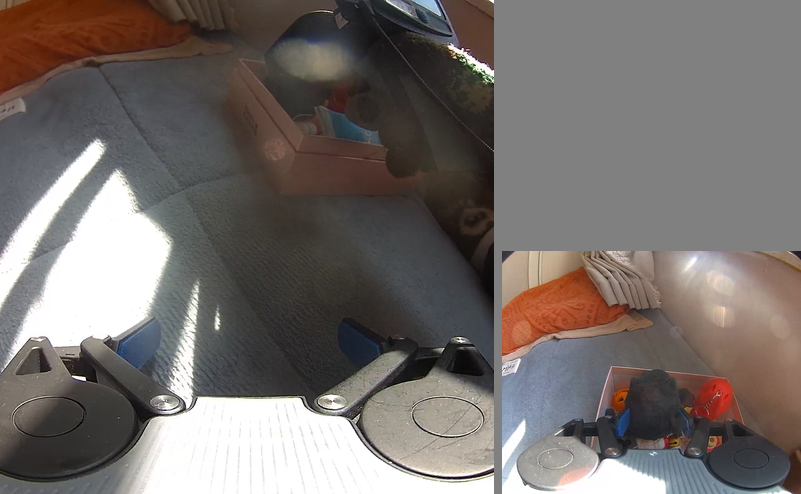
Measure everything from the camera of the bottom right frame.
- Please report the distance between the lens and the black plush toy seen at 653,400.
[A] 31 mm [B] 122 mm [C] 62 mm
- B
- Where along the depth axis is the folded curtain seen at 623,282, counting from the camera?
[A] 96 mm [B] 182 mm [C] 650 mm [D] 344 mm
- D
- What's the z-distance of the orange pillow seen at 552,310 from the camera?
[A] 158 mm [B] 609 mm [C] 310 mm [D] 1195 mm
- C
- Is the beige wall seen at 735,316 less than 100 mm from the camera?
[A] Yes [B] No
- B
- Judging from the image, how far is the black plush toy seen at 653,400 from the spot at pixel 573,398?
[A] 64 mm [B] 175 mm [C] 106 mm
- B
